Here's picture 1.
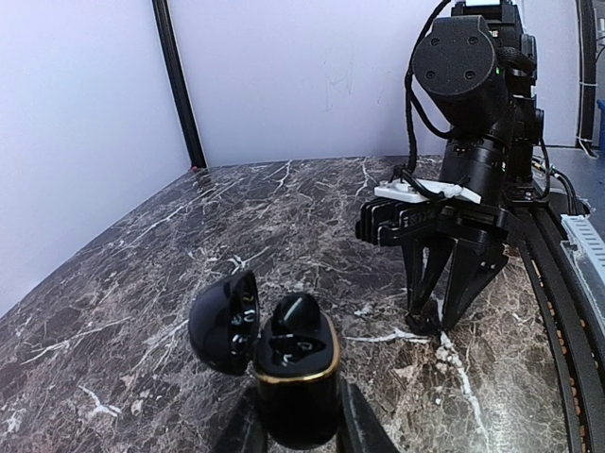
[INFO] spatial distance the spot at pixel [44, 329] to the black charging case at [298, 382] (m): 0.436
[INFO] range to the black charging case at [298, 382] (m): 0.067
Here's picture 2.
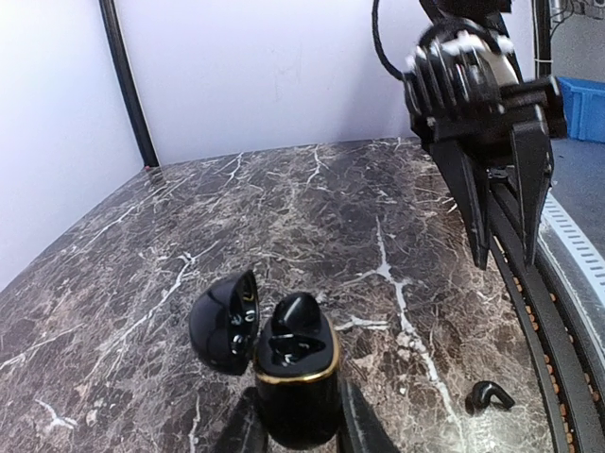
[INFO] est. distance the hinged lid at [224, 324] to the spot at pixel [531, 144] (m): 0.170
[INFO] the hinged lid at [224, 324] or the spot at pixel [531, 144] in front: hinged lid at [224, 324]
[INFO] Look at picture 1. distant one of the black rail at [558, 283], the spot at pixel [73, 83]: spot at pixel [73, 83]
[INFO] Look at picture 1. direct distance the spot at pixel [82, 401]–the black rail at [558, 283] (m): 0.478
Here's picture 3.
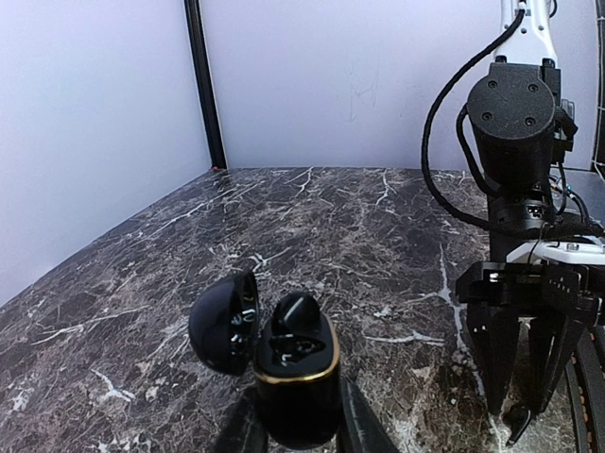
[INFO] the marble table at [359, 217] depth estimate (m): 0.480
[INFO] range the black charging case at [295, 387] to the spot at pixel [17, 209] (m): 0.591
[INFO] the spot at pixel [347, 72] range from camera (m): 0.684
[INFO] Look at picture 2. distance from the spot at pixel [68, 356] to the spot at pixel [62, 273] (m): 0.197
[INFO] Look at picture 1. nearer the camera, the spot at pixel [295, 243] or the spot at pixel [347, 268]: spot at pixel [347, 268]
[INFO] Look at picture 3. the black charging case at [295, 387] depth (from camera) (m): 0.067
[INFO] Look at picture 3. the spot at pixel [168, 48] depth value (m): 0.695
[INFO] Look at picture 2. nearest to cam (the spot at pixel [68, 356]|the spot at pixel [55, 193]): spot at pixel [68, 356]
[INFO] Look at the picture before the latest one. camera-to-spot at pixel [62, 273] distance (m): 0.399
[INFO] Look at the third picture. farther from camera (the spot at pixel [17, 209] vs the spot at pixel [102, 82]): spot at pixel [102, 82]
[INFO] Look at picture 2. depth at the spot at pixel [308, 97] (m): 0.687
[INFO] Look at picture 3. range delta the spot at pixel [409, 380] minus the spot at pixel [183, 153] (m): -0.581
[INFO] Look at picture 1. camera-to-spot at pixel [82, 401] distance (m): 0.229
